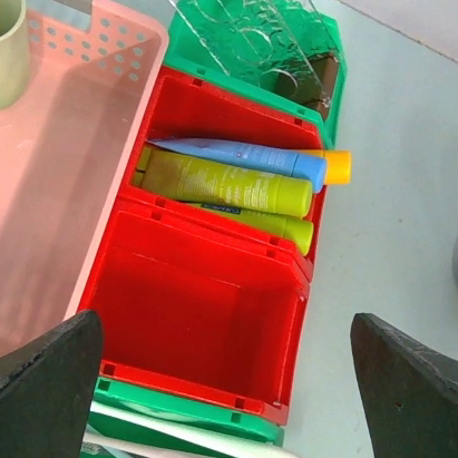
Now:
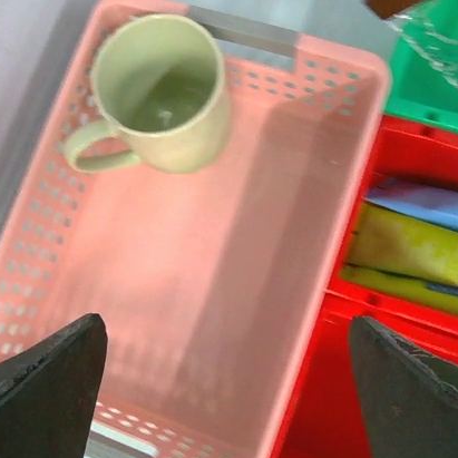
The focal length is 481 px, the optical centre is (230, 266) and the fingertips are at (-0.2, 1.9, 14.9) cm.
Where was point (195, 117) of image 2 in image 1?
out of view
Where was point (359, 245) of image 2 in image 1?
[147, 180]
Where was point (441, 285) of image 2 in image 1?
[213, 205]
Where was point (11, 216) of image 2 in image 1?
out of view
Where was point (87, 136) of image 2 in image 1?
out of view
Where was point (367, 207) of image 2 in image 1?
[152, 150]
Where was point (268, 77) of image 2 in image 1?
[66, 35]
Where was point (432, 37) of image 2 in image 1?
[199, 13]
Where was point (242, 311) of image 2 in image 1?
[38, 242]
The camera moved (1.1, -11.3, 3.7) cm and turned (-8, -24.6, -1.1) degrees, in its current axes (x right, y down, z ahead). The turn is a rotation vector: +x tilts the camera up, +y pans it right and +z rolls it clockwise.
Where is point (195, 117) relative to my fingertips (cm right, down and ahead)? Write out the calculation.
Same point in image 1: out of view, so can't triangulate
Depth ≈ 30.5 cm
Right of the camera = (x − centre x) × depth ÷ focal length = (195 − 230) × 30.5 ÷ 481 = -2.2 cm
Down from the camera = (y − centre y) × depth ÷ focal length = (117 − 266) × 30.5 ÷ 481 = -9.4 cm
Offset = (right, down, depth) − fingertips = (-2.2, -9.4, 30.5) − (-0.2, 1.9, 14.9) = (-2.0, -11.3, 15.6) cm
Would closing now pinch that exact spot? no
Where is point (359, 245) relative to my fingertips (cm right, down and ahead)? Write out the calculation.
Same point in image 1: (147, 180)
Lens distortion: small
Corrected for the turn = (147, 180) rotated by (8, 24.6, 1.1) degrees = (361, 105)
Shift in y = 105 − 245 = -140 px
Pixels from centre = 105 − 266 = -161 px
Depth = (focal length × move down − pixels from centre × move ahead) ÷ shift = (481 × (-11.3) − (-161) × 3.7) ÷ (-140) = (-5435.3 − (-595.7)) ÷ (-140) = -4839.6 ÷ (-140) = 34.6 cm
Right of the camera = (x − centre x) × depth ÷ focal length = (359 − 230) × 34.6 ÷ 481 = 9.3 cm
Down from the camera = (y − centre y) × depth ÷ focal length = (245 − 266) × 34.6 ÷ 481 = -1.5 cm
Offset = (right, down, depth) − fingertips = (9.3, -1.5, 34.6) − (-0.2, 1.9, 14.9) = (9.5, -3.4, 19.7) cm
Would closing now pinch that exact spot? no
